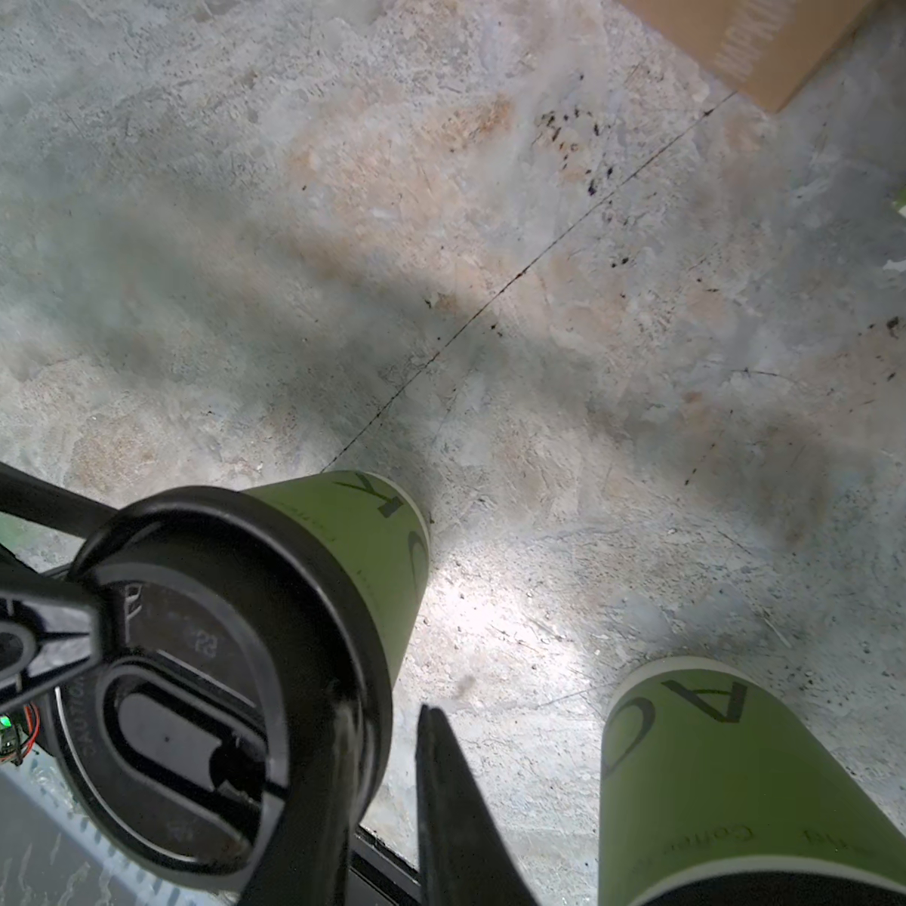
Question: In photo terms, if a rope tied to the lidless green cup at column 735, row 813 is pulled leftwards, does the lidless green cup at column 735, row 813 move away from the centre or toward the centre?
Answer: Toward the centre

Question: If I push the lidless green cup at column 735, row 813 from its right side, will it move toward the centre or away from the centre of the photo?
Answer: Toward the centre

